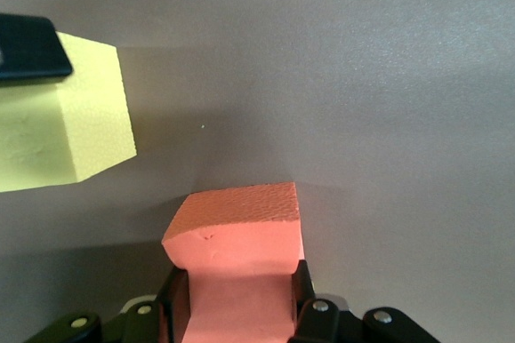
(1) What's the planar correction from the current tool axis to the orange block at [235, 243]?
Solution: left: 0.1cm, up: 2.6cm
